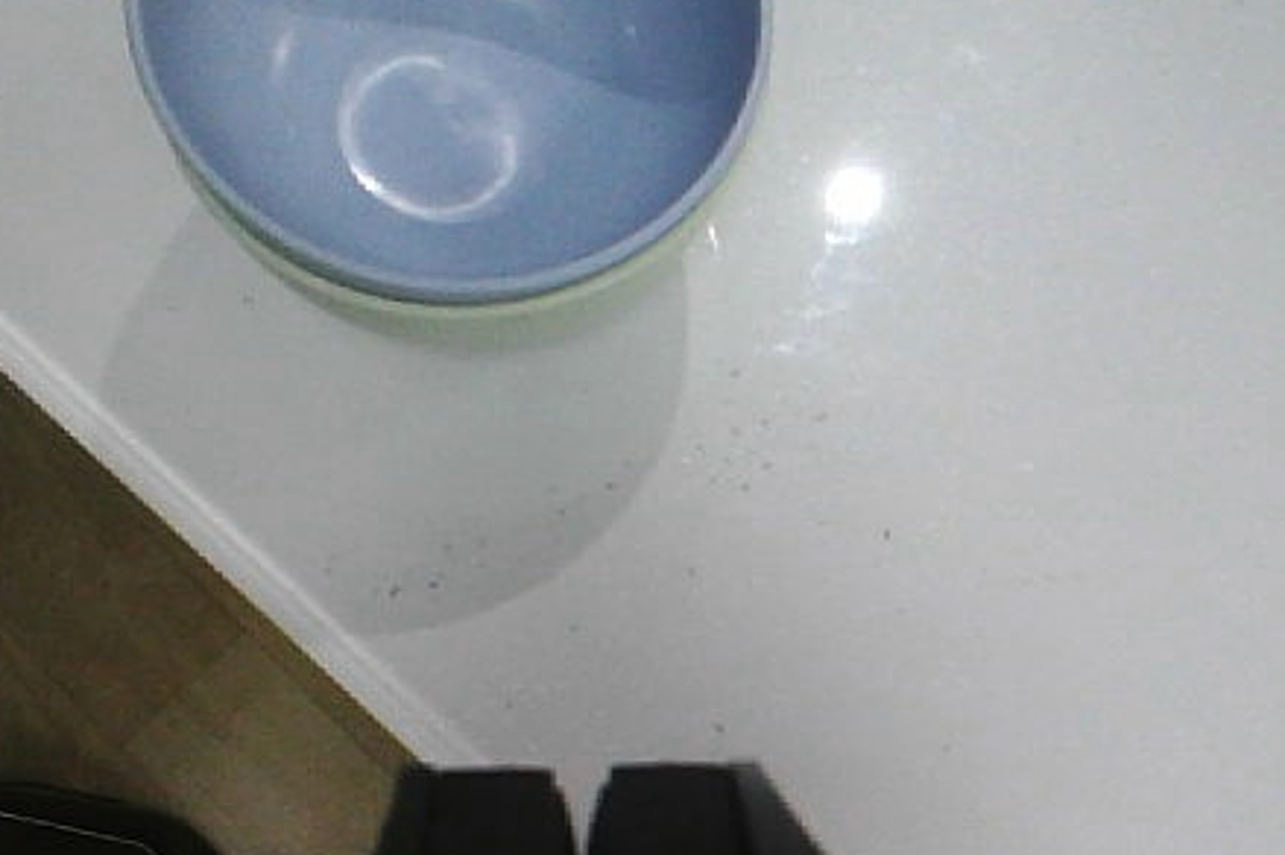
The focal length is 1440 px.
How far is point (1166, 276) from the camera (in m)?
0.363
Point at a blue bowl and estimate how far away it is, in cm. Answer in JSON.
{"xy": [452, 54], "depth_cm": 36.7}
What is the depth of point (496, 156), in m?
0.362
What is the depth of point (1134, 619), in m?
0.333
